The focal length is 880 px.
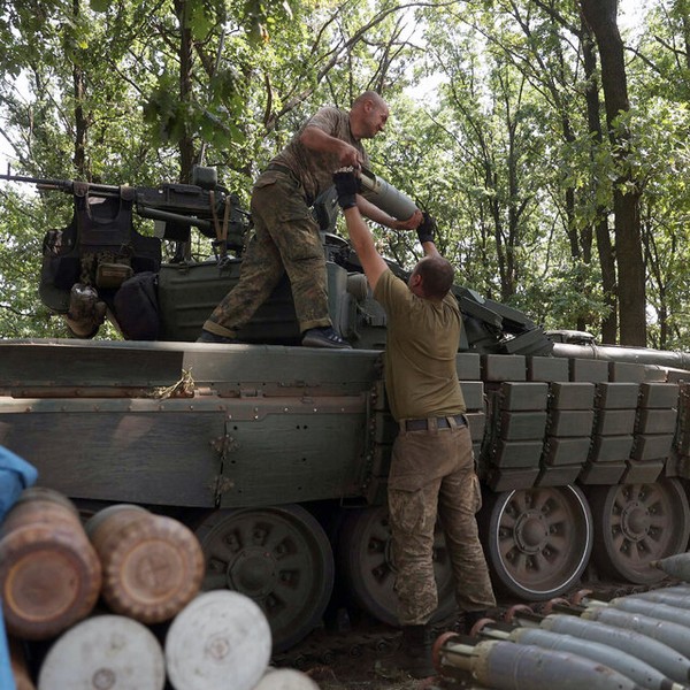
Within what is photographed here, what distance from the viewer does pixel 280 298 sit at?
6340mm

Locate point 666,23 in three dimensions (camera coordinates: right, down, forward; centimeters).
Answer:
(907, -907, 2475)

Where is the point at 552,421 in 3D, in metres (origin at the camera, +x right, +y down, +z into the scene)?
(1.62, 0.60, 6.84)

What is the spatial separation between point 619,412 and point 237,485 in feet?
11.6

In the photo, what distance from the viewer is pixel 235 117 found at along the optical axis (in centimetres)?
680

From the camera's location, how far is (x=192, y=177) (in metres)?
7.58

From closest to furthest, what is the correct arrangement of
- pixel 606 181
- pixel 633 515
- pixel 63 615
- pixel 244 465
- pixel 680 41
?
pixel 63 615
pixel 244 465
pixel 633 515
pixel 606 181
pixel 680 41

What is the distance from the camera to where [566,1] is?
2002 cm

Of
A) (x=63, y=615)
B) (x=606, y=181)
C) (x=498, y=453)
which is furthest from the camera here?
(x=606, y=181)

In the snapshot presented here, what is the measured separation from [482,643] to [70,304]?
4.70 metres

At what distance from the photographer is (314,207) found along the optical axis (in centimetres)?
650

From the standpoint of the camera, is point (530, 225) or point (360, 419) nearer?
point (360, 419)

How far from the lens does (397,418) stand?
5.58m

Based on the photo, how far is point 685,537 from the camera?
7.88 metres

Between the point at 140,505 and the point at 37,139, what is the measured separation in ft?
68.3

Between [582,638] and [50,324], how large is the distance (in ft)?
60.4

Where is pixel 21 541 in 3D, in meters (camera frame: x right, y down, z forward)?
(-1.01, 0.61, 2.74)

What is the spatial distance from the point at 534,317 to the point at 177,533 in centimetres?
1977

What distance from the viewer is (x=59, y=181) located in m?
7.81

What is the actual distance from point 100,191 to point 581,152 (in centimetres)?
765

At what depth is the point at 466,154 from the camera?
97.8 feet

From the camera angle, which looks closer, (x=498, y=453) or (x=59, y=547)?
(x=59, y=547)

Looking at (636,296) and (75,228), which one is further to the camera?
(636,296)
